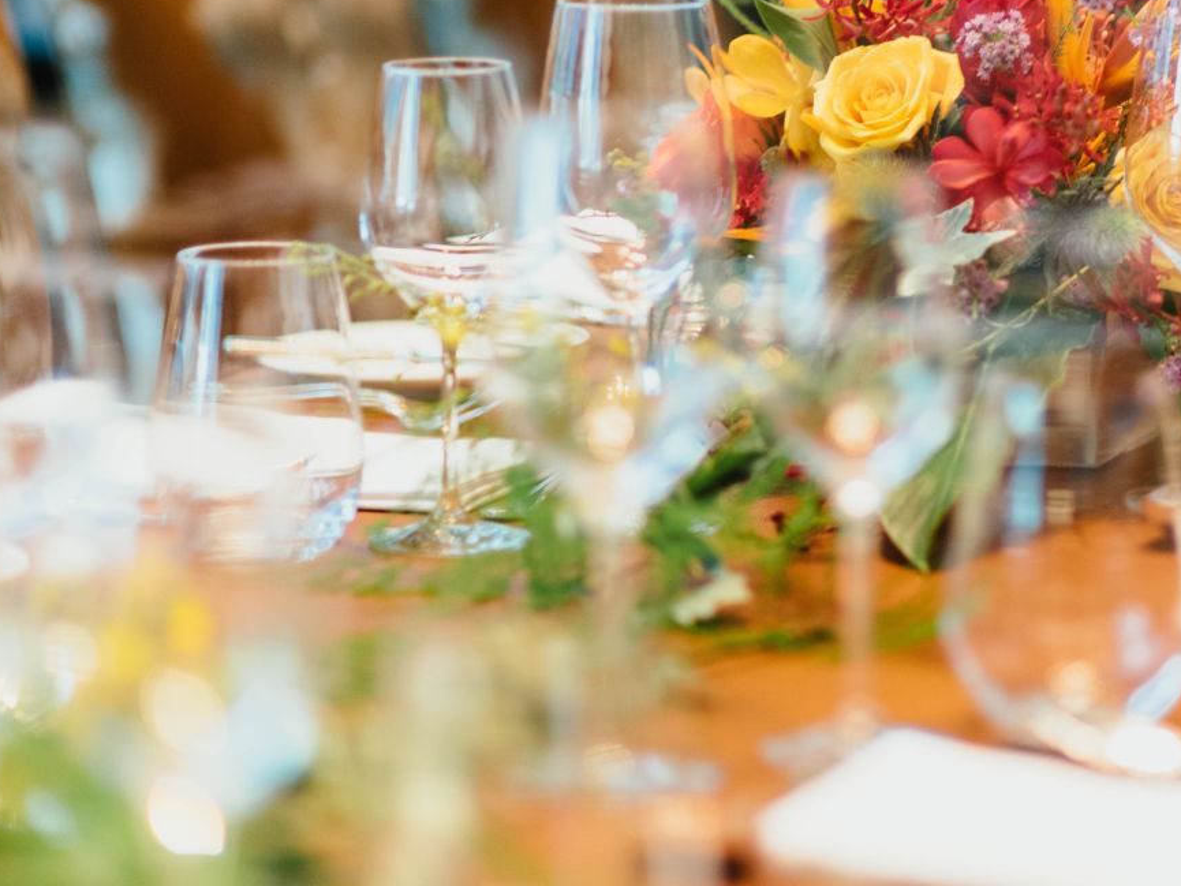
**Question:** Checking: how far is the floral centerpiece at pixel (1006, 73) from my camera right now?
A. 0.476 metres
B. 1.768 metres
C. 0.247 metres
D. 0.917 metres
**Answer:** B. 1.768 metres

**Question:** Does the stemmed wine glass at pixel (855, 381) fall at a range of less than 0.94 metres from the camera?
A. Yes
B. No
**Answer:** B. No

